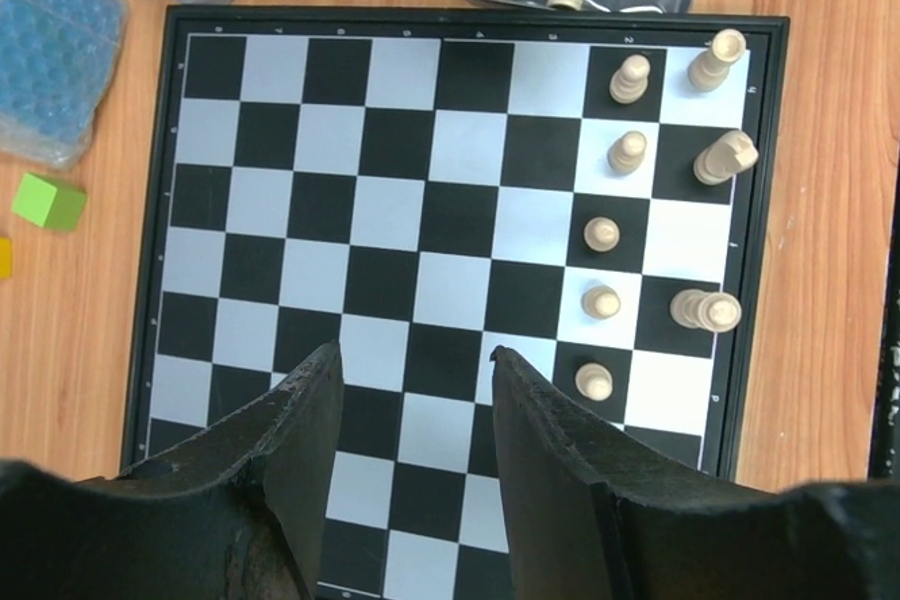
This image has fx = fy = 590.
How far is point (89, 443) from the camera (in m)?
0.356
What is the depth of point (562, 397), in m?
0.108
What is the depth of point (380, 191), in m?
0.298
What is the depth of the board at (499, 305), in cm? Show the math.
Actual size ~ 31.3 cm
Endpoints: (141, 271), (750, 329)
Size in pixels = sqrt((750 - 141)**2 + (329 - 271)**2) = 612 px
Depth = focal length * actual size / size in pixels = 590 * 31.3 / 612 = 30.2 cm
